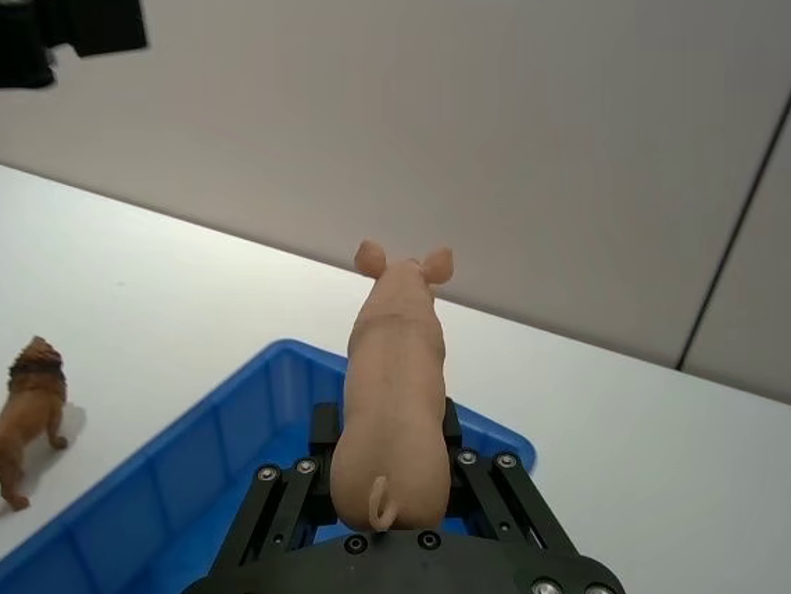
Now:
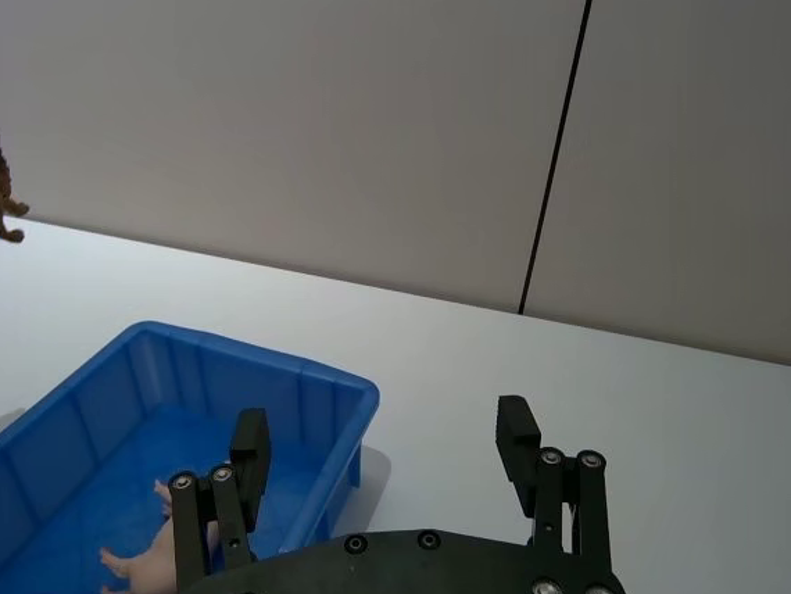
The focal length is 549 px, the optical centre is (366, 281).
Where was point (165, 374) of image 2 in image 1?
[300, 394]
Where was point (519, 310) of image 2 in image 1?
[678, 365]
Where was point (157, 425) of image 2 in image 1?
[286, 445]
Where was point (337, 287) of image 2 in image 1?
[473, 318]
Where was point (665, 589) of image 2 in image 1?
out of view
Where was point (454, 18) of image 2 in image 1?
[648, 38]
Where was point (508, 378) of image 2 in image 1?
[668, 446]
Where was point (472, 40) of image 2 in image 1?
[666, 64]
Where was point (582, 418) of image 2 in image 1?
[762, 510]
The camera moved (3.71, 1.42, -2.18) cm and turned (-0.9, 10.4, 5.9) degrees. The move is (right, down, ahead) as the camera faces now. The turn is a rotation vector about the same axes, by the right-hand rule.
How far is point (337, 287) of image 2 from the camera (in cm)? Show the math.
Match in image 1: (473, 318)
Lens distortion: small
Without the rotation = (473, 318) rotated by (0.9, -10.4, -5.9) degrees = (375, 303)
Shift in x = 375 − 337 = 38 px
Pixels from centre = 375 − 366 = 9 px
Depth = (focal length × move right − pixels from centre × move ahead) / shift = (549 × 3.71 − 9 × (-2.18)) / 38 = (2036.79 − (-19.62)) / 38 = 2056.41 / 38 = 54.1 cm
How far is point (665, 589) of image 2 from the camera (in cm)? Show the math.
Match in image 1: out of view, so can't triangulate
Estimated depth ≈ 30.5 cm
